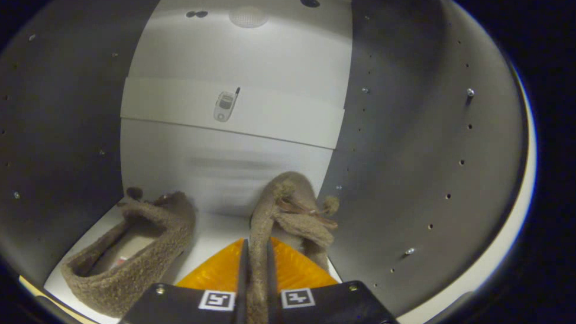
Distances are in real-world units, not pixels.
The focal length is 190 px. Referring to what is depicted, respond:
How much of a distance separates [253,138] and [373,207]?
18.5 cm

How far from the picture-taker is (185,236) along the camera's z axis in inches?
6.98

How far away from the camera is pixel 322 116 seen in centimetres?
28.1

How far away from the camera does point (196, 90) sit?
0.747ft

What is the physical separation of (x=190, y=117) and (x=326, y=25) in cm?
28.4

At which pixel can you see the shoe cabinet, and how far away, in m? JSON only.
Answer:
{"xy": [235, 109], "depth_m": 0.249}

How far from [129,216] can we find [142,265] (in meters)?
0.073

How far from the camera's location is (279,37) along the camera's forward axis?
0.772ft

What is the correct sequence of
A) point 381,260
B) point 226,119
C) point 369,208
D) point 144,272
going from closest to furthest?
point 144,272 < point 381,260 < point 369,208 < point 226,119

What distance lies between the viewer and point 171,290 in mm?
57

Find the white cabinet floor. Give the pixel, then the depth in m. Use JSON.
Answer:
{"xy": [214, 233], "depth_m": 0.244}

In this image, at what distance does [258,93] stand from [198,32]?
149 mm

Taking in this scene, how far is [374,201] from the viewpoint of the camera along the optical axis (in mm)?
194

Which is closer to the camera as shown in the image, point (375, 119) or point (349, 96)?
point (375, 119)

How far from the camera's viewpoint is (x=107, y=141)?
18.3 centimetres

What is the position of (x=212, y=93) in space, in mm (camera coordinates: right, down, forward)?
(-100, -108, 235)

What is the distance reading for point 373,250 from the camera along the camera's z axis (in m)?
0.173

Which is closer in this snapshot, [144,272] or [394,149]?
[144,272]

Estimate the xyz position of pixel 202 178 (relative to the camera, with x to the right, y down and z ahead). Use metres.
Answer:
(-0.125, 0.029, 0.266)
